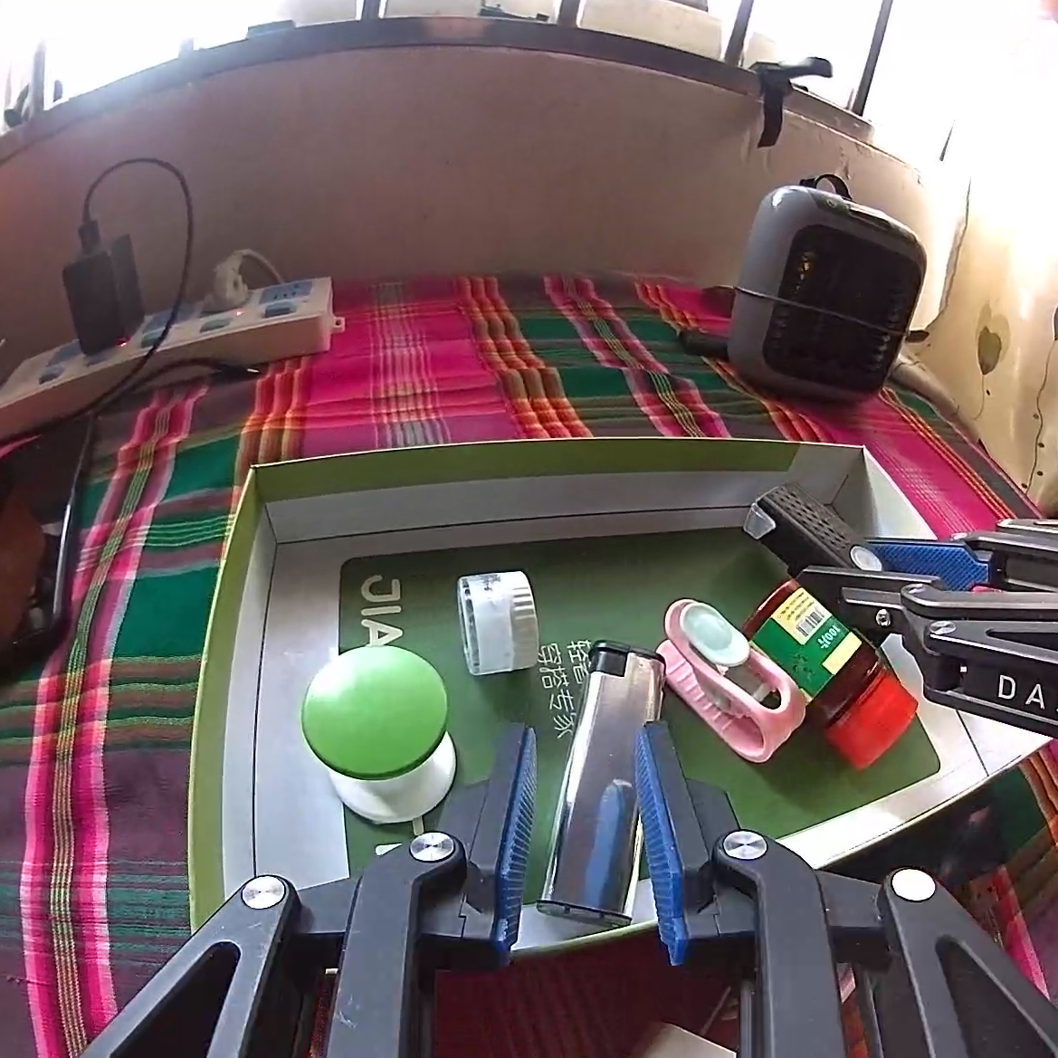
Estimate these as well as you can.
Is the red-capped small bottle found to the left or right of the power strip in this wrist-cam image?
right
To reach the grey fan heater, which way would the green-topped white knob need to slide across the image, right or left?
right
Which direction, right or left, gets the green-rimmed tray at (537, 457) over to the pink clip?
right
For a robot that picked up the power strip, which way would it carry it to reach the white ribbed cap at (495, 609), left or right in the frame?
right
